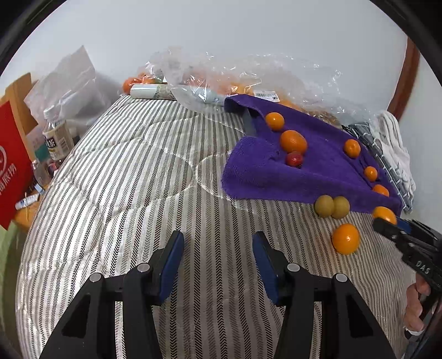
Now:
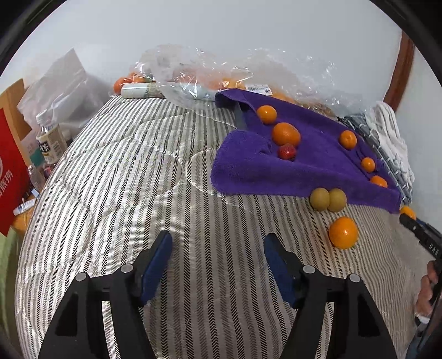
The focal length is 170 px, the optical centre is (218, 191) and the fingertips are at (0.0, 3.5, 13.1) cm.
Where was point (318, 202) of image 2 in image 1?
[323, 209]
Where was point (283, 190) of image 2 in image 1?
[290, 197]
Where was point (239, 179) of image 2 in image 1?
[249, 185]
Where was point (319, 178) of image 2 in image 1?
[324, 186]
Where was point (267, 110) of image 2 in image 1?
[275, 117]
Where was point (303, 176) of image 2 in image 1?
[309, 183]
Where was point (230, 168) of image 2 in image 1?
[241, 173]
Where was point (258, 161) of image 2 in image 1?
[267, 168]
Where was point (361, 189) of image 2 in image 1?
[364, 197]
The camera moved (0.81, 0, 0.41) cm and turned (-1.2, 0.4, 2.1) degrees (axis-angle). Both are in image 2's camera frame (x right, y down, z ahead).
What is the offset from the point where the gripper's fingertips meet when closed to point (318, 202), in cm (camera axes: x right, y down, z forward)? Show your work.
In image 1: (323, 209)
Lens distortion: too large to triangulate
Depth ≈ 15.3 cm
Right of the camera ≈ 10.3 cm
Down from the camera ≈ 1.1 cm
Offset = (right, down, depth) - fingertips = (10.3, 1.1, 15.3) - (0.0, 3.5, 13.1) = (10.3, -2.4, 2.2) cm
Would the fingertips close on that exact spot? no
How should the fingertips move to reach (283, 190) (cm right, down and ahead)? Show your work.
In image 1: (290, 197)
Lens distortion: small
Corrected for the turn = (290, 197) rotated by (1.2, -0.4, -2.1) degrees = (289, 191)
Shift in x = 289 - 283 = 6 px, too small to triangulate
Depth ≈ 16.1 cm
Right of the camera ≈ 6.5 cm
Down from the camera ≈ -0.1 cm
Offset = (right, down, depth) - fingertips = (6.5, -0.1, 16.1) - (0.0, 3.5, 13.1) = (6.5, -3.6, 3.0) cm
Would the fingertips close on that exact spot? no
